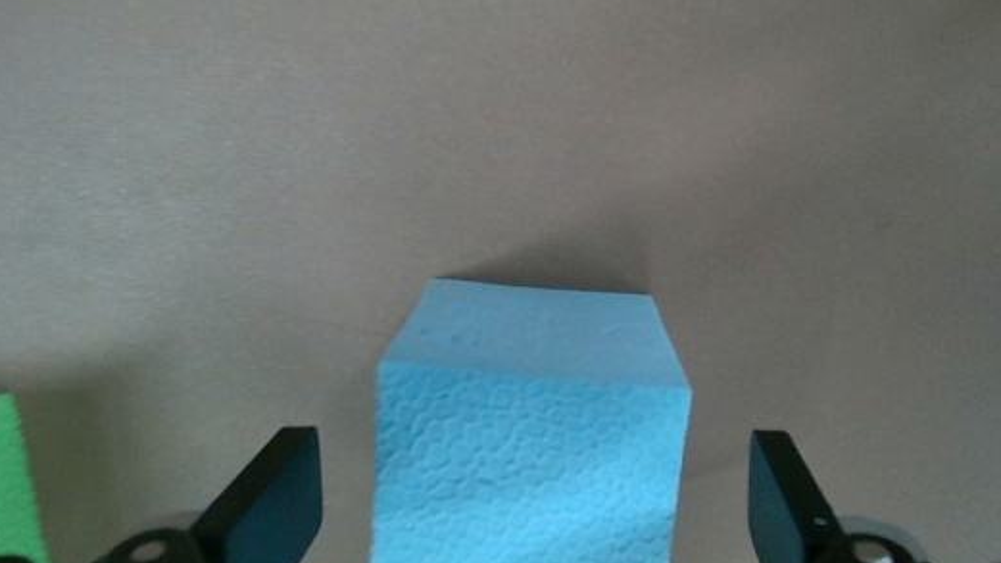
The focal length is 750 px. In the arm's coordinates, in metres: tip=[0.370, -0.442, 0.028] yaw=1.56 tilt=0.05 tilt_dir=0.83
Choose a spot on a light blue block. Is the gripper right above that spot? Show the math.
Light blue block: at (533, 406)
Spot straight below the gripper: (533, 474)
Error right in the image ~ 0.001 m
Error up in the image ~ 0.025 m
Image right, in the arm's axes = (cos(yaw), sin(yaw)) = (cos(1.56), sin(1.56)) = (0.011, 1.000)
Image up, in the arm's axes = (-sin(yaw), cos(yaw)) = (-1.000, 0.011)
Move = error right * image right + error up * image up = 0.001 * (0.011, 1.000) + 0.025 * (-1.000, 0.011) = (-0.025, 0.001) m
New position = tip + move = (0.370, -0.442) + (-0.025, 0.001) = (0.345, -0.441) m
Length of the move = sqrt((-0.025)**2 + 0.001**2) = 0.025 m
Lined up (within 0.02 m)? 0.025 >= 0.02, so no
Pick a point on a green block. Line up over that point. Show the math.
Green block: at (0, 519)
Spot straight below the gripper: (533, 474)
Error right in the image ~ -0.137 m
Error up in the image ~ -0.022 m
Image right, in the arm's axes = (cos(yaw), sin(yaw)) = (cos(1.56), sin(1.56)) = (0.011, 1.000)
Image up, in the arm's axes = (-sin(yaw), cos(yaw)) = (-1.000, 0.011)
Move = error right * image right + error up * image up = -0.137 * (0.011, 1.000) + (-0.022) * (-1.000, 0.011) = (0.020, -0.137) m
New position = tip + move = (0.370, -0.442) + (0.020, -0.137) = (0.390, -0.579) m
Length of the move = sqrt(0.020**2 + (-0.137)**2) = 0.138 m
Already lined up (within 0.02 m)? 0.138 >= 0.02, so no
